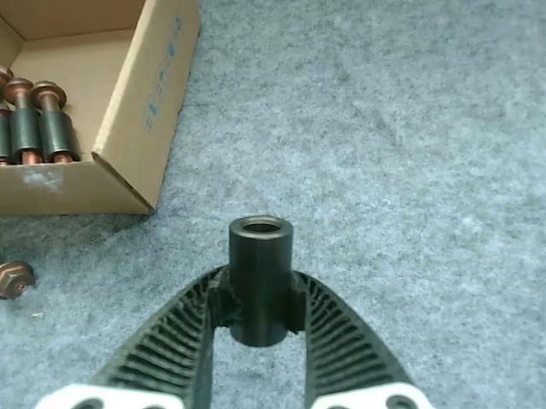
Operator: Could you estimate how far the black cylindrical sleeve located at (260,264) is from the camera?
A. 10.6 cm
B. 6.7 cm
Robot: A
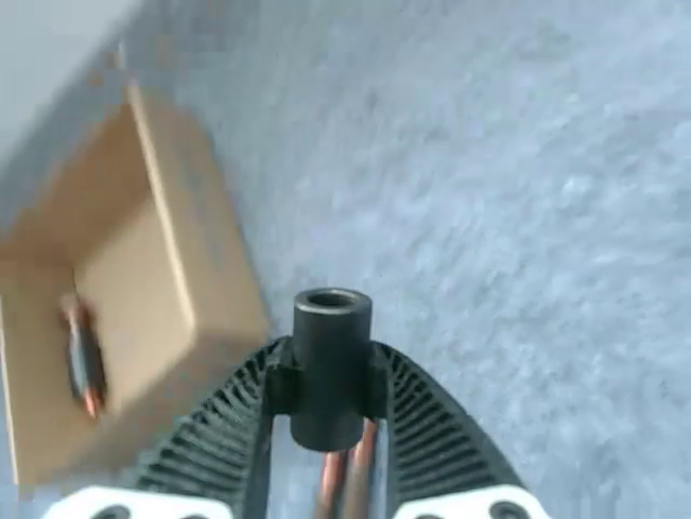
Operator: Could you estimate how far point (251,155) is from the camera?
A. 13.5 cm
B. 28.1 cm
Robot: B
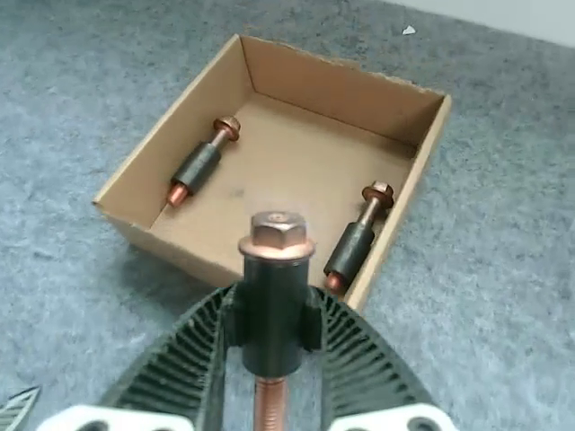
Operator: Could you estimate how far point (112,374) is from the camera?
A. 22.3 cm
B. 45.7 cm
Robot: A
